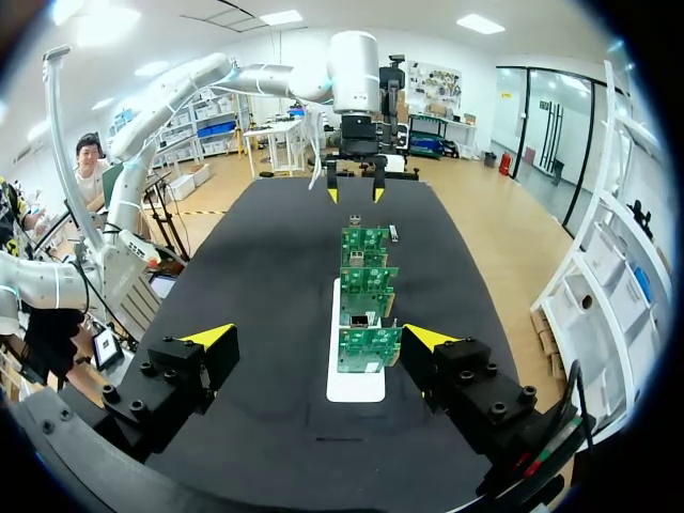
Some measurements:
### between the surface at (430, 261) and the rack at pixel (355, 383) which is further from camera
surface at (430, 261)

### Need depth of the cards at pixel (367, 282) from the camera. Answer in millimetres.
257

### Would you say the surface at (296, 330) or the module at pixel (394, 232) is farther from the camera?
module at pixel (394, 232)

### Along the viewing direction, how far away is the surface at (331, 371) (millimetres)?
286

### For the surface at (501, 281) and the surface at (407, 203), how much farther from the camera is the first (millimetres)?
644

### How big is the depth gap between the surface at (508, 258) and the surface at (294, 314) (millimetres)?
1100

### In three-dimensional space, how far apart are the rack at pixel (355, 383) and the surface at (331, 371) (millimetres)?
38

